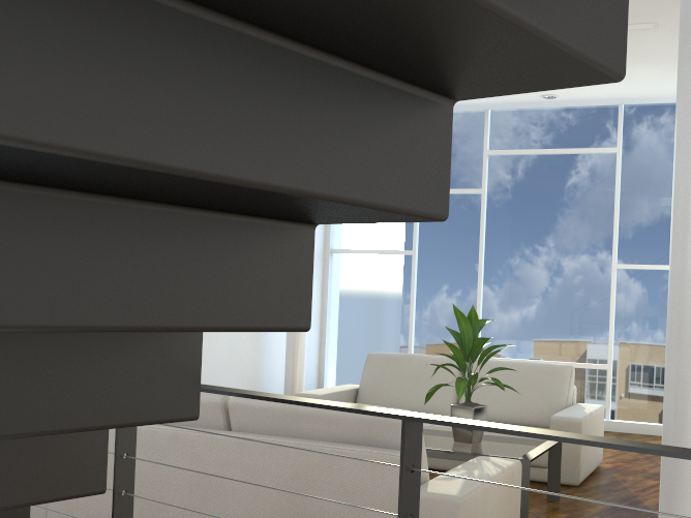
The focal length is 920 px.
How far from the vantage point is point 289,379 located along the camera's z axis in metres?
6.55

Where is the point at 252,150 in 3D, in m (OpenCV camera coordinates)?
(-0.10, -0.11, 0.97)

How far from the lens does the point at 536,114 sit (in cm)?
704

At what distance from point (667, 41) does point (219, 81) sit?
4.76 meters

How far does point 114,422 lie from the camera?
143 cm

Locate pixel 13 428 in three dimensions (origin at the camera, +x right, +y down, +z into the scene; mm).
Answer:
(-468, 240, 1294)

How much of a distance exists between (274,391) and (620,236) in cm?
281

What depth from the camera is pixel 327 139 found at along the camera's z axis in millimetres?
1069

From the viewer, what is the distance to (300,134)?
3.39 ft

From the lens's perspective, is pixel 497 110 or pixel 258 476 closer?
pixel 258 476

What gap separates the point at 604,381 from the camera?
6724mm

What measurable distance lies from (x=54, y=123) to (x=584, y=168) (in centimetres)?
645

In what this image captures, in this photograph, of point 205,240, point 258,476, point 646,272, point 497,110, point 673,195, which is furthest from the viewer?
point 497,110

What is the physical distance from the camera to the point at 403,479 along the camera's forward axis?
1.37m

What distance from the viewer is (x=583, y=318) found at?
6.81 meters

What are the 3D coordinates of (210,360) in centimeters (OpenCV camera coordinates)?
(-88, 66, 599)

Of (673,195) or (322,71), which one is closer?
(322,71)

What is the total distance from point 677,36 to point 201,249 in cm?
448

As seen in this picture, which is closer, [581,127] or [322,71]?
[322,71]

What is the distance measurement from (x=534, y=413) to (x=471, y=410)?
1283 mm

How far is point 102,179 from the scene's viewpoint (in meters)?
0.96

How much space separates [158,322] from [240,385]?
17.3ft

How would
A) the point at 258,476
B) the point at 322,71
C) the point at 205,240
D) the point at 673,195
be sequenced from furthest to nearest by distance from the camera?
the point at 258,476 → the point at 673,195 → the point at 205,240 → the point at 322,71
